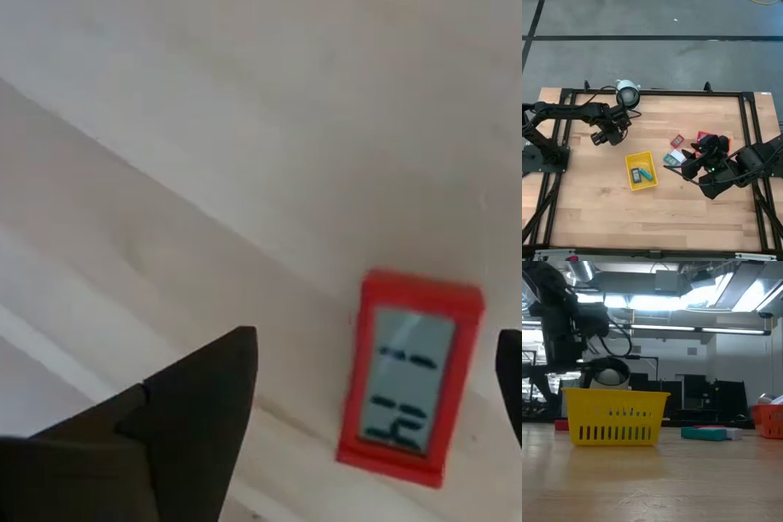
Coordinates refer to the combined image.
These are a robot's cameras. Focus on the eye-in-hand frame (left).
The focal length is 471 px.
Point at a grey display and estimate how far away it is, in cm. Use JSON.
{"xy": [411, 392], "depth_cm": 14.4}
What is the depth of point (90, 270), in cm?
17.2
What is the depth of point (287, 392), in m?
0.17
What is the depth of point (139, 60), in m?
0.15
